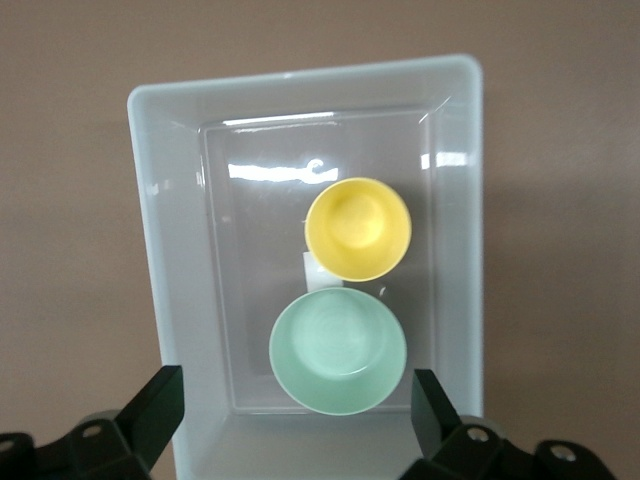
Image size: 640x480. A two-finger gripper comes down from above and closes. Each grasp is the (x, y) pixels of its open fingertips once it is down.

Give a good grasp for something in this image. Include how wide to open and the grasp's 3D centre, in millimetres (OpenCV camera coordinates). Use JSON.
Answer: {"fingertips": [[375, 354], [411, 358]], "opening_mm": 34, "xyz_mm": [66, 106, 364]}

